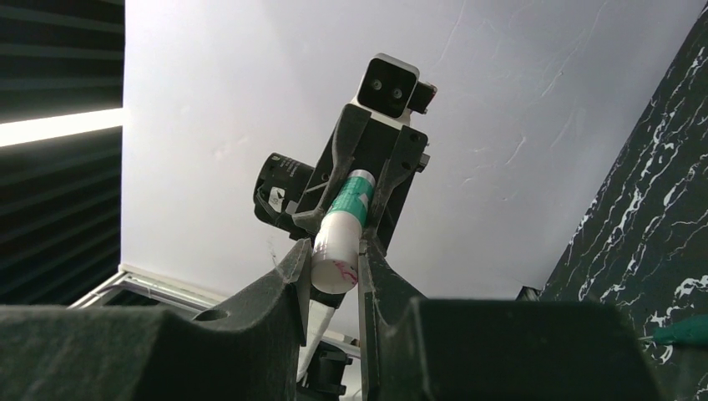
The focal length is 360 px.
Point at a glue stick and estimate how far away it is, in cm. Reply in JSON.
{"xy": [335, 252], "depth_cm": 13.9}
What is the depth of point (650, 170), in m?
0.513
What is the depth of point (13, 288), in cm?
194.9
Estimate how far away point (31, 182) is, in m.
1.892
